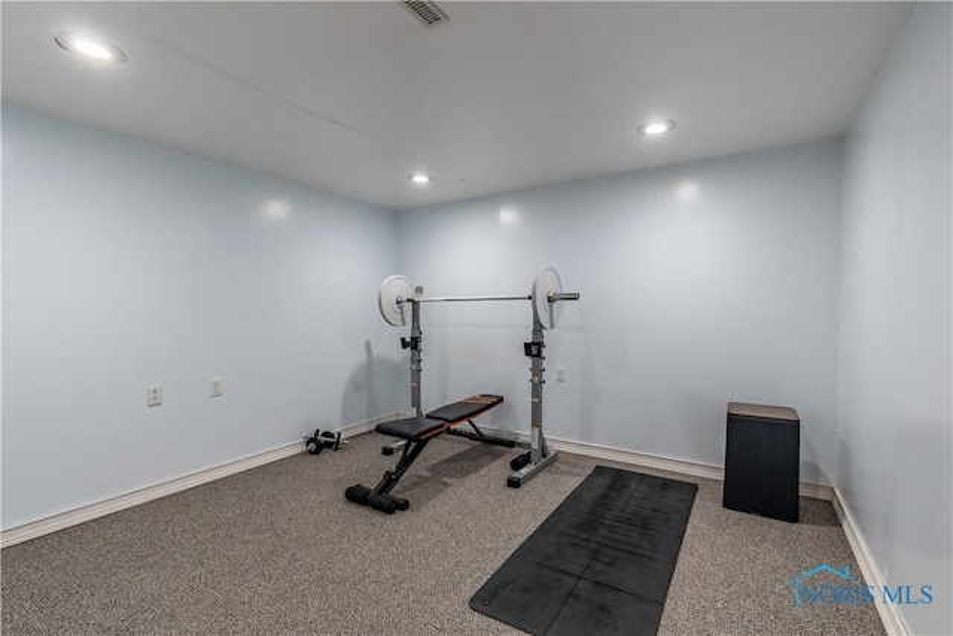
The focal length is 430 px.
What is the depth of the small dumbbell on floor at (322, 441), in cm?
377.3
